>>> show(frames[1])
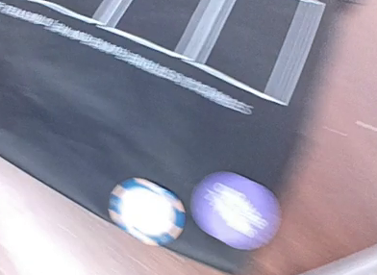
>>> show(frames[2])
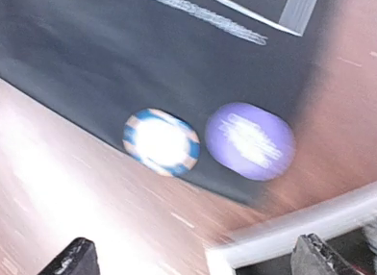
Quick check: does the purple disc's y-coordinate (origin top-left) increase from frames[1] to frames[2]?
no
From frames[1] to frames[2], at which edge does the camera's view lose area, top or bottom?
top
